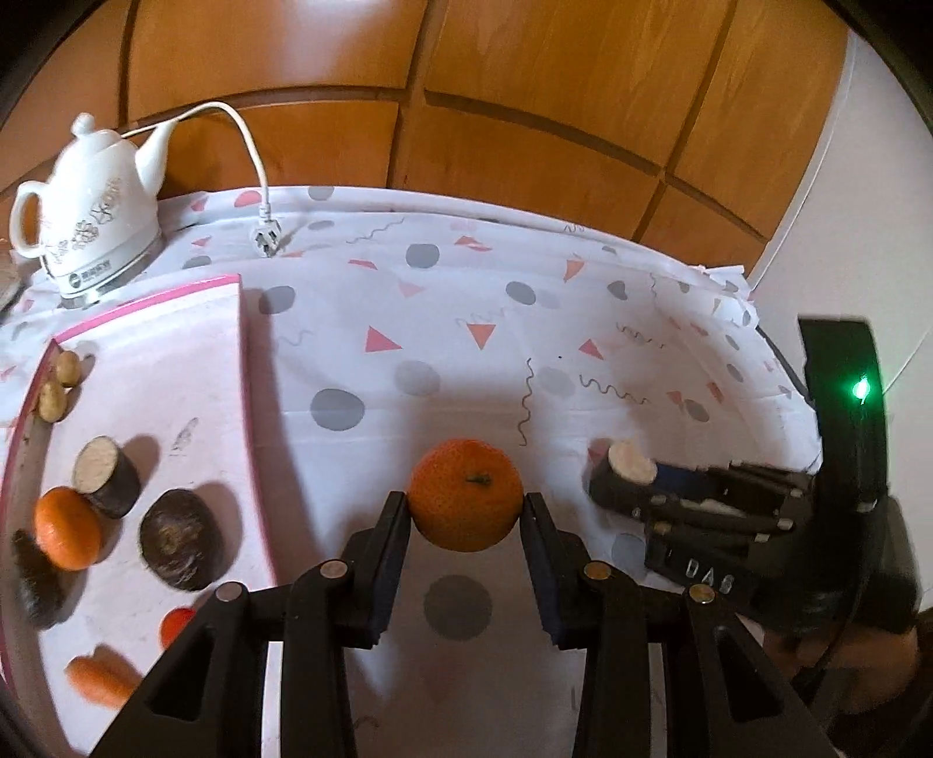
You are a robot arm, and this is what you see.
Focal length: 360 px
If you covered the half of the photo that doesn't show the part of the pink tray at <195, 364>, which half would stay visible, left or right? left
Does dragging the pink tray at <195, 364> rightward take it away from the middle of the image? no
